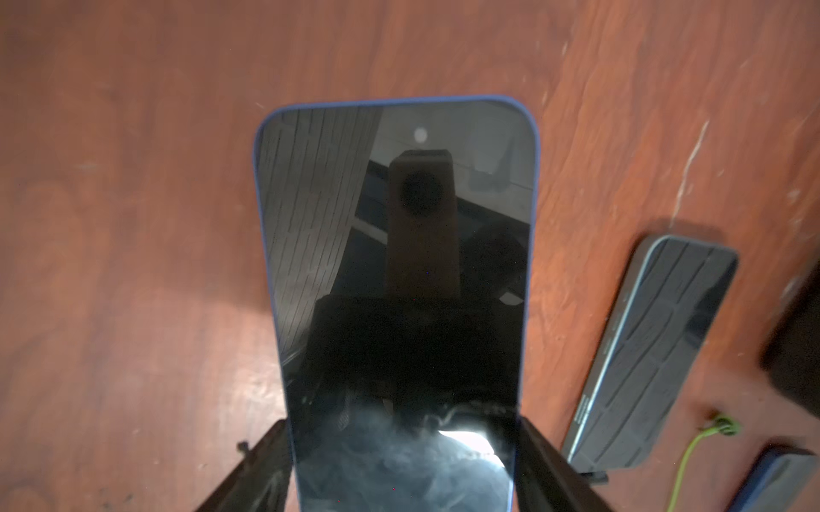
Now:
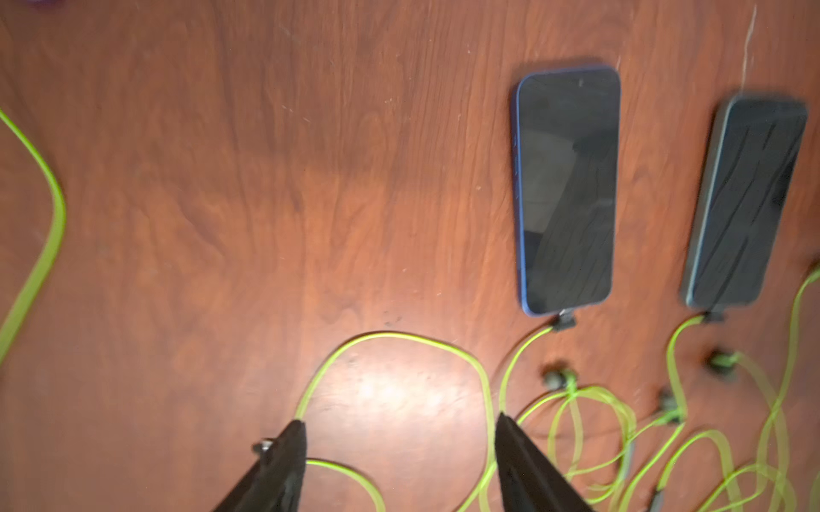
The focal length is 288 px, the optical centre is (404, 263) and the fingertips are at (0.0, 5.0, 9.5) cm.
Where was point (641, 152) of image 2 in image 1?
[535, 285]
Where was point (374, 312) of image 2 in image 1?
[77, 491]
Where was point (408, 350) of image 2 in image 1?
out of view
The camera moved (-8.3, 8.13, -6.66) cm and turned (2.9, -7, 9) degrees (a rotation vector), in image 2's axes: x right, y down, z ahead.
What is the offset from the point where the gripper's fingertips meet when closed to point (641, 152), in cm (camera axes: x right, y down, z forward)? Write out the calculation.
Same point in image 1: (535, 285)
Lens distortion: small
With the camera's turn undone = (535, 285) rotated by (-2.9, 7, -9) degrees = (584, 276)
Parallax in y = 276 − 152 = 124 px
Pixels from centre = 276 − 263 = 13 px
Depth = (focal length × move down − pixels from centre × move ahead) ÷ parallax = (288 × 8.13 − 13 × (-6.66)) ÷ 124 = (2341.44 − (-86.58)) ÷ 124 = 2428.02 ÷ 124 = 19.6 cm
Right of the camera ≈ 16.3 cm
Down from the camera ≈ -7.2 cm
Offset = (right, down, depth) − fingertips = (16.3, -7.2, 19.6) − (0.0, 5.0, 9.5) = (16.3, -12.2, 10.1) cm
Between the fingers? no
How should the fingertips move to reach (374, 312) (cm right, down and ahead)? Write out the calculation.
Same point in image 1: (77, 491)
Lens distortion: small
With the camera's turn undone = (77, 491) rotated by (-2.9, 7, -9) degrees = (172, 531)
Parallax in y = 531 − 312 = 219 px
Pixels from centre = 531 − 263 = 268 px
Depth = (focal length × move down − pixels from centre × move ahead) ÷ parallax = (288 × 8.13 − 268 × (-6.66)) ÷ 219 = (2341.44 − (-1784.88)) ÷ 219 = 4126.32 ÷ 219 = 18.8 cm
Right of the camera ≈ -2.0 cm
Down from the camera ≈ 3.0 cm
Offset = (right, down, depth) − fingertips = (-2.0, 3.0, 18.8) − (0.0, 5.0, 9.5) = (-2.0, -2.0, 9.3) cm
Between the fingers? no
